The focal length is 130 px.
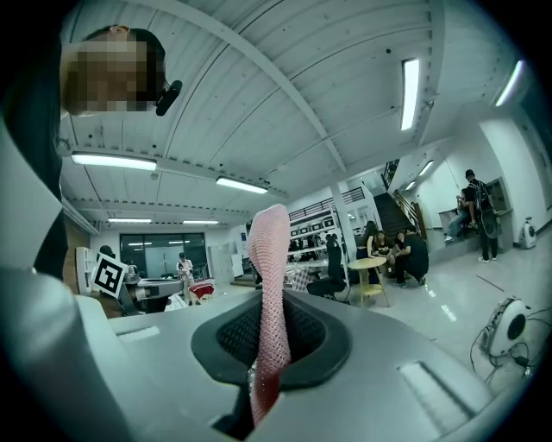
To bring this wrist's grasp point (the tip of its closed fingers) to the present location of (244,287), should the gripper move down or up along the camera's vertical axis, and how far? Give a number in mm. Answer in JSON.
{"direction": "down", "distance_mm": 2216}

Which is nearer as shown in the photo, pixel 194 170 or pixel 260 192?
pixel 194 170

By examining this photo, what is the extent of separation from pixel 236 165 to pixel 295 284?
236.6cm

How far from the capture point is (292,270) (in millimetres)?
2219

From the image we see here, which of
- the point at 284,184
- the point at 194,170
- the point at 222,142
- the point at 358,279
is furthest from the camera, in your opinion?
the point at 284,184

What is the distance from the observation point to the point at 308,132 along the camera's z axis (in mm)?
1832

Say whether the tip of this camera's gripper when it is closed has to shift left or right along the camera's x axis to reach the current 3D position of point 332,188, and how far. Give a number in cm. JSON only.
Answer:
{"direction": "right", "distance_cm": 150.4}

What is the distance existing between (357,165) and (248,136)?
2.668 meters

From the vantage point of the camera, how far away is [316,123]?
1.471m

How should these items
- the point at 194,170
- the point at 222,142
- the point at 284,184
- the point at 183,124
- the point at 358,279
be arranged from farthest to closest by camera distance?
the point at 284,184 → the point at 358,279 → the point at 194,170 → the point at 222,142 → the point at 183,124

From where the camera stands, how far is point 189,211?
346.9cm

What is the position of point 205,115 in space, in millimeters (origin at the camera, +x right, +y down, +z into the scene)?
(-859, -1338, 1205)

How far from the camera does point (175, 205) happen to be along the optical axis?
3.081 metres

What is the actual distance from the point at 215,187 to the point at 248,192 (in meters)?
0.952

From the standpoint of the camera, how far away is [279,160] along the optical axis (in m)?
2.436

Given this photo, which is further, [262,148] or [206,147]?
[262,148]

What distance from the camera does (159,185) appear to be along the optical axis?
6.954 feet

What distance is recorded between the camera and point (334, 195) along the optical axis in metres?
3.198

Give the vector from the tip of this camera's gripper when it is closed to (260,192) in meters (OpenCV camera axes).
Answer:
(-0.349, -0.780, 2.759)

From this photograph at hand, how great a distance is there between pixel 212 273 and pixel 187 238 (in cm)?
168.4

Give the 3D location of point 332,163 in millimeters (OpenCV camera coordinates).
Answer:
(1356, -1458, 2813)

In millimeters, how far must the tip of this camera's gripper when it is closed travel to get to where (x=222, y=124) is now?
2025

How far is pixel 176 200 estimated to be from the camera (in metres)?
2.895

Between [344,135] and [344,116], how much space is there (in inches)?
18.07

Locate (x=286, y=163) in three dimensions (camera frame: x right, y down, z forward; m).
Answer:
(0.200, -1.113, 2.250)

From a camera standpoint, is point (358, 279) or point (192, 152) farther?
point (358, 279)

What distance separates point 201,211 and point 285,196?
106.65 inches
